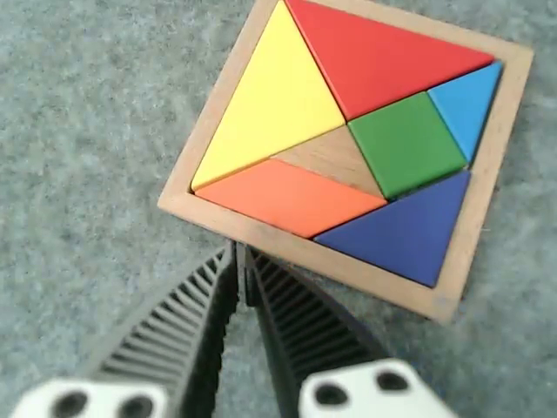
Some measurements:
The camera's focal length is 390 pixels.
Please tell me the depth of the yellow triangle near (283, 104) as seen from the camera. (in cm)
16.3 cm.
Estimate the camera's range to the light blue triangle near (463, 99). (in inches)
6.3 in.
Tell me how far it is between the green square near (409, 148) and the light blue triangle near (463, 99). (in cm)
3.1 cm.
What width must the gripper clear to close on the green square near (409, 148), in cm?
3.5 cm.
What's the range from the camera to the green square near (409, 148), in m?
0.155 m.
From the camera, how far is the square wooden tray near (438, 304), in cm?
14.0 cm.
